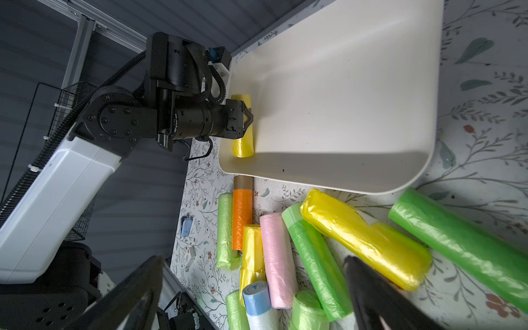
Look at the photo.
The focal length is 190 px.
Q1. Can you estimate how wide the pale pink roll at pixel 279,265 actually is?
A1. 4.8 cm

Q2. Now determine: the yellow roll at pixel 396,256 or the blue-and-white roll at pixel 259,311, which is farther from the camera?
A2. the blue-and-white roll

